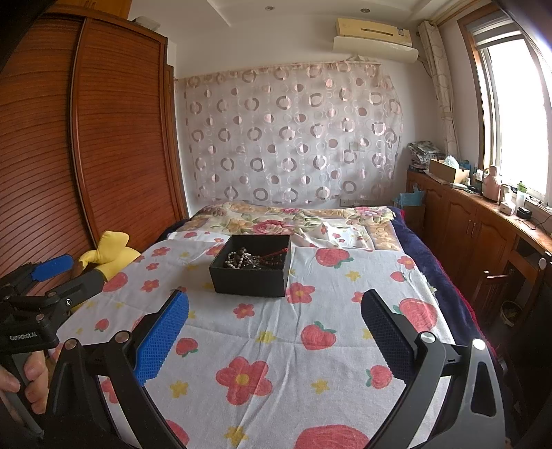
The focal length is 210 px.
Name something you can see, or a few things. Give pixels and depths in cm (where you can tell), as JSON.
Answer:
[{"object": "black open box", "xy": [252, 266]}, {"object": "wooden wardrobe", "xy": [69, 155]}, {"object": "yellow plush toy", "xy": [110, 252], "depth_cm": 61.2}]

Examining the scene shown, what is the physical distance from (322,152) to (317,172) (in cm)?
21.5

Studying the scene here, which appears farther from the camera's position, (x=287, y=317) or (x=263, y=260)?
(x=263, y=260)

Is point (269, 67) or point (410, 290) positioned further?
point (269, 67)

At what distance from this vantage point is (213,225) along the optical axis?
50.09 inches

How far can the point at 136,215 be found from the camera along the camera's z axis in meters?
0.99

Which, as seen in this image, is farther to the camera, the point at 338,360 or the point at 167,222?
the point at 167,222

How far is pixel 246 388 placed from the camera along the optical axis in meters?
0.20

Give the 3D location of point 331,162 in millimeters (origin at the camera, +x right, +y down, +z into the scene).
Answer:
(562, -706, 1997)

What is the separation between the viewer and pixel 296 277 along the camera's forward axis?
395 millimetres

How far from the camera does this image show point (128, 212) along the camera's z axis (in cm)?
93.1

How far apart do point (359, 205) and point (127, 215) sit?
2.06 metres

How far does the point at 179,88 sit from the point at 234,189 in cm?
138.6

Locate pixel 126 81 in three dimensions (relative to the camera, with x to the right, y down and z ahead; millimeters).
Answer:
(-799, -815, 703)

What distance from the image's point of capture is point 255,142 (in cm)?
201.5

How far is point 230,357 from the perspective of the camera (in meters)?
0.24

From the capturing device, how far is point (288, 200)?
88.10 inches

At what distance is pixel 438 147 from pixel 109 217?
108.10 inches
